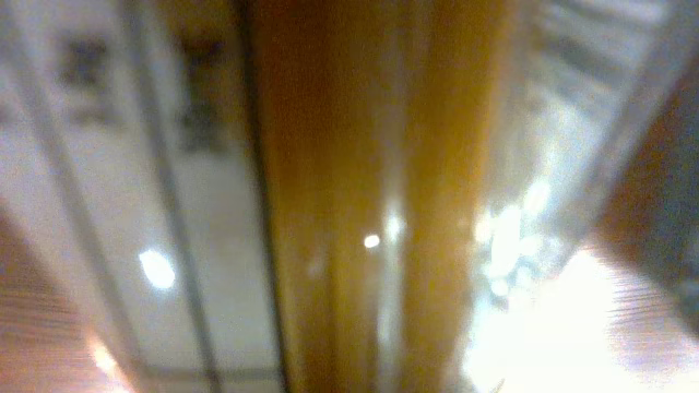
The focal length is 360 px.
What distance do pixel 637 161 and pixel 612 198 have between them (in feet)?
0.093

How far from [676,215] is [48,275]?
1.452 feet

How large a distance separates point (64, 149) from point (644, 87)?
1.188 ft

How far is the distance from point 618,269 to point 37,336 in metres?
0.435

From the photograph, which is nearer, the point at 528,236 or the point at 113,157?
the point at 113,157

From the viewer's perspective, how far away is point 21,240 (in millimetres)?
236

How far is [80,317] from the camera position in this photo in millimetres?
257

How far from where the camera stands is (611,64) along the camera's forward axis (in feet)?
0.700

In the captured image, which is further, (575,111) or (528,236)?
(528,236)

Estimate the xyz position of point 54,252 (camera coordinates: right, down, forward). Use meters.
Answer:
(-0.203, 0.038, 0.239)

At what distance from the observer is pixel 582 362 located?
0.289 metres

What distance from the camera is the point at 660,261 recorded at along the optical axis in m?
0.259

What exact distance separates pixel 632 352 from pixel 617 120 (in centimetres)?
19.6

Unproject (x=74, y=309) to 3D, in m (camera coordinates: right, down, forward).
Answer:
(-0.200, 0.082, 0.255)

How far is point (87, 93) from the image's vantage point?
208mm

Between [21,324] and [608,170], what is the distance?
1.408 feet

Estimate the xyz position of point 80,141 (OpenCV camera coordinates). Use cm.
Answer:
(-16.7, -3.4, 21.6)

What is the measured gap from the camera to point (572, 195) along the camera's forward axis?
0.240 m

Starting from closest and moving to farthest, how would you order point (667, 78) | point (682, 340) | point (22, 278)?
point (667, 78) → point (22, 278) → point (682, 340)

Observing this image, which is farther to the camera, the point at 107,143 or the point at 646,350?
the point at 646,350

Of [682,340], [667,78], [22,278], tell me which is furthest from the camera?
[682,340]

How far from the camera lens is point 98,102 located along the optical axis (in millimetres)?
209

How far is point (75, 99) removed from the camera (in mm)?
209
